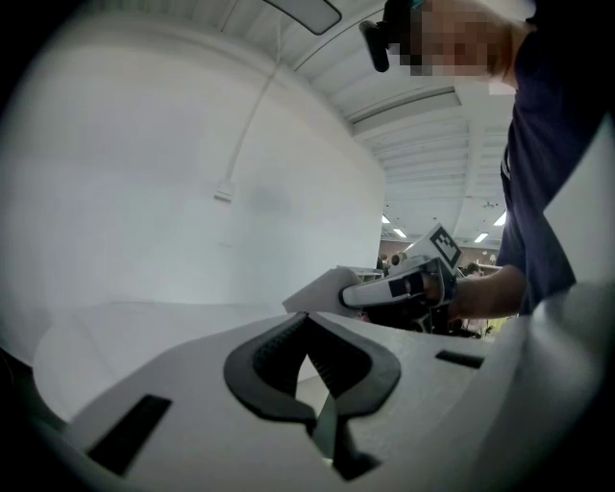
<question>At what distance from the camera does the spot at (312, 272) appear? Answer in mm.</question>
<answer>approximately 1069 millimeters</answer>
<question>Camera distance of the spot at (289, 204)? Answer in mm.</question>
<answer>approximately 906 millimeters</answer>
<question>From the spot at (312, 272), how far is the spot at (289, 204)? Answer in mm.</question>
<answer>approximately 519 millimeters</answer>
<question>Please give distance of the spot at (283, 159) from the spot at (203, 245). Answer in mm.</question>
<answer>approximately 694 millimeters</answer>
<question>what is distance between the spot at (337, 336) and the spot at (354, 215)
Answer in mm.</question>
<answer>approximately 1449 millimeters</answer>
<question>Depth reading at the spot at (354, 215)? Answer in mm.</question>
<answer>approximately 1410 millimeters</answer>
